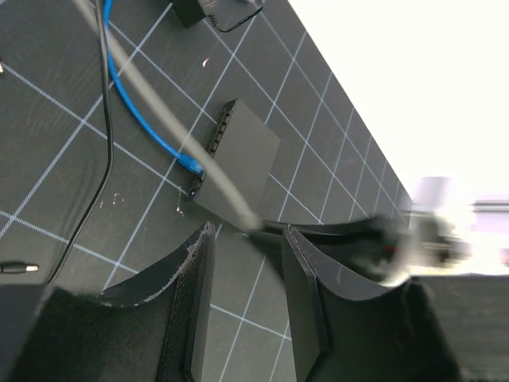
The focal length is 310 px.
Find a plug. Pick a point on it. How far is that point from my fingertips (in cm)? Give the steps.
Where the fingertips would meet: at (248, 231), depth ≈ 14.9 cm
Plug: at (189, 163), depth ≈ 37.8 cm
Ahead = object depth - fingertip depth = 37.8 - 14.9 = 22.9 cm
Right of the fingertips ≈ -7.6 cm
Down from the fingertips ≈ -5.3 cm
Total distance = √(ahead² + right² + down²) = √(22.9² + (-7.6)² + (-5.3)²) = 24.7 cm
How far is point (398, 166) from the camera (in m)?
0.882
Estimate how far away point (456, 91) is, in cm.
61.4
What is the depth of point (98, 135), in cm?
31.8
